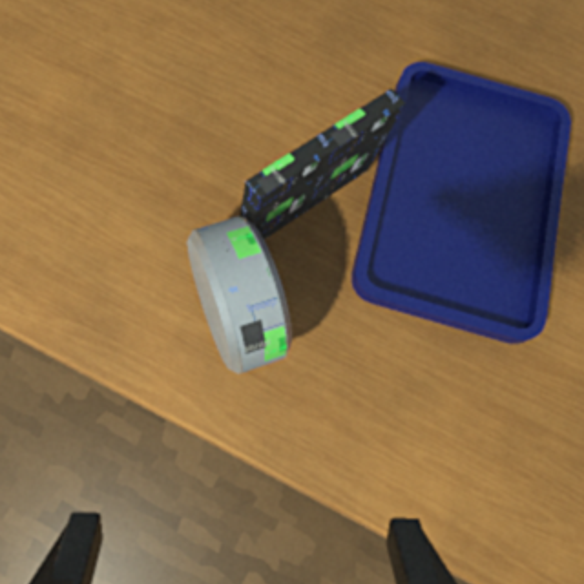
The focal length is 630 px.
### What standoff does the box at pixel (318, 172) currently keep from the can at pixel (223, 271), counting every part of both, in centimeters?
0.4

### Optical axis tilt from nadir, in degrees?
19

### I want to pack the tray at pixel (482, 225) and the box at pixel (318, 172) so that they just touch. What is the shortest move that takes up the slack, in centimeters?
0.5

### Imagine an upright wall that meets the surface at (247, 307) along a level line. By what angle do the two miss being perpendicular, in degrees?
24

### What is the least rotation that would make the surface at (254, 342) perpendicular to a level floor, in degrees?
37

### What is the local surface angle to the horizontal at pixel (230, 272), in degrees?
2

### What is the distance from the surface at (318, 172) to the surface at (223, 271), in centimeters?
9.0

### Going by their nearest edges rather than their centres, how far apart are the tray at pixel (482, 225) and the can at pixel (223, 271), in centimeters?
6.2

